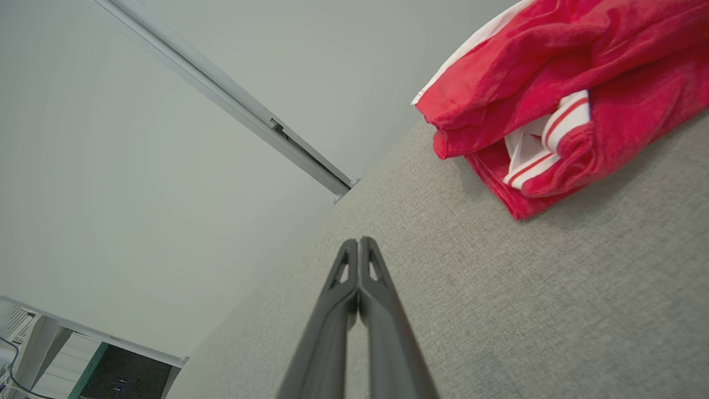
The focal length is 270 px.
Point (486, 296) is at a depth of 18cm.
Of point (620, 351) and point (519, 350), the more distant from the viewpoint is point (519, 350).
Between point (519, 350) and point (635, 323), the distance is 5cm.
The photo places point (632, 275) at a depth of 13cm.
The depth of point (452, 318) is 19cm.
Relative to the camera, point (617, 287) sits at a depth of 13cm.
From the lens, point (635, 323) is about 12cm away.
Point (452, 318) and point (486, 296) are 3cm apart.
